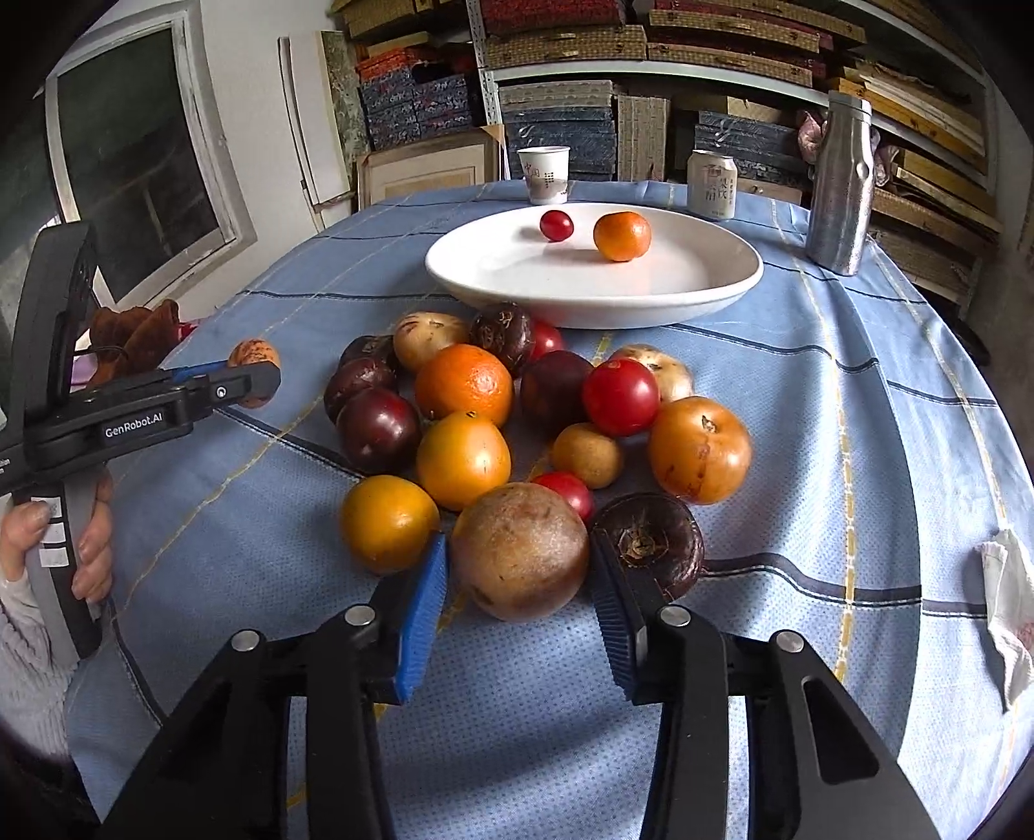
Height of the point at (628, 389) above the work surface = 1.5 inches
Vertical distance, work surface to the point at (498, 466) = 0.7 inches
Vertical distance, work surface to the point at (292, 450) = 0.0 inches
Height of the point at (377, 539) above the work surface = 0.9 inches
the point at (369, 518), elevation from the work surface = 1.1 inches
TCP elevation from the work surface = 0.6 inches
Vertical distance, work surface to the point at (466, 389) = 1.2 inches
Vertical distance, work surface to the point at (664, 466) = 0.8 inches
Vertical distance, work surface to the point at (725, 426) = 1.2 inches
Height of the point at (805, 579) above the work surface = 0.0 inches
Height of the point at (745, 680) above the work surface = 2.0 inches
